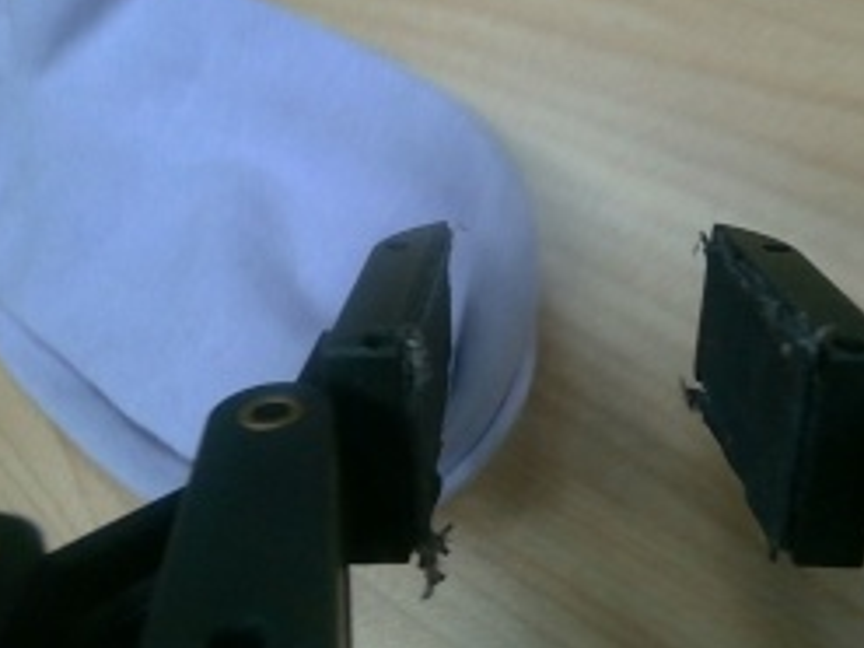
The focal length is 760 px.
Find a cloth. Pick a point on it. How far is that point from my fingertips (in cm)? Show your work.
Where the fingertips would meet: pixel (562, 299), depth ≈ 11.2 cm
Cloth: pixel (145, 159), depth ≈ 16.1 cm
Forward = object depth − fingertip depth = 16.1 − 11.2 = 4.9 cm
Right of the fingertips ≈ -8.5 cm
Down from the fingertips ≈ -2.7 cm
Total distance = √(forward² + right² + down²) = √(4.9² + (-8.5)² + (-2.7)²) = 10.2 cm
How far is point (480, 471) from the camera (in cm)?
12.6
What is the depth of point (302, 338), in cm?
12.2
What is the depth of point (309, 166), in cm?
14.5
